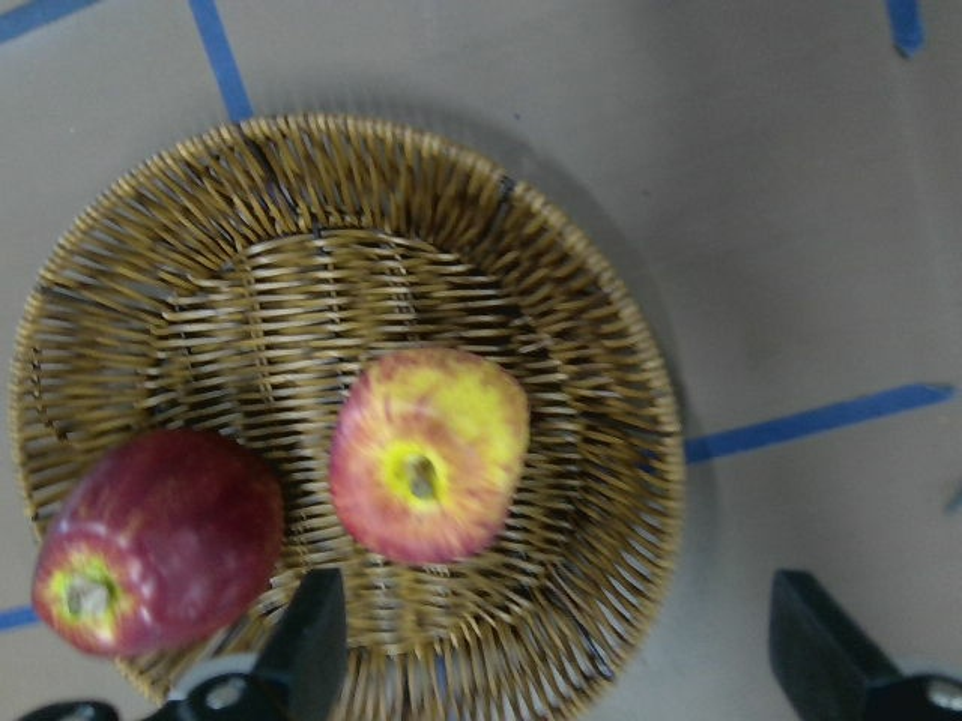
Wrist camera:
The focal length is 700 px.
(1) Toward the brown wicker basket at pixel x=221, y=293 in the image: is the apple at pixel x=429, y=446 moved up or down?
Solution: Up.
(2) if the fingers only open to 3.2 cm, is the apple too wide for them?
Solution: Yes.
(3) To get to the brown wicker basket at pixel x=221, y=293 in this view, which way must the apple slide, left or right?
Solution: Left.
